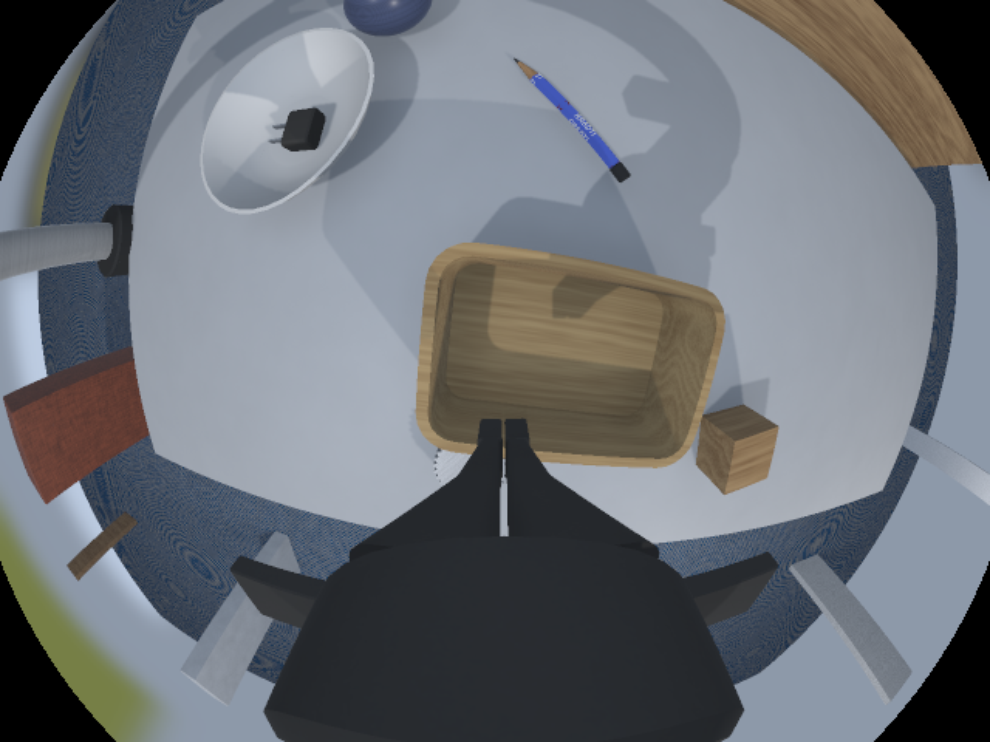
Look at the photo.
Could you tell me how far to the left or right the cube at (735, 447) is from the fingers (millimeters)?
About 174 millimeters right, I think.
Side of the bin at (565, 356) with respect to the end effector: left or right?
Confirmed: right.
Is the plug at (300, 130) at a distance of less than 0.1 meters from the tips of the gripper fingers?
No.
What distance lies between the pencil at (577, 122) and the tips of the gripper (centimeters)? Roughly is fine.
My estimate: 21 centimeters.
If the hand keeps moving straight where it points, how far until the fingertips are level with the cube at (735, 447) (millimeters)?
49 millimeters forward.
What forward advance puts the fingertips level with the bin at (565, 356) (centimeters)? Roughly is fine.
Looks like 9 centimeters.
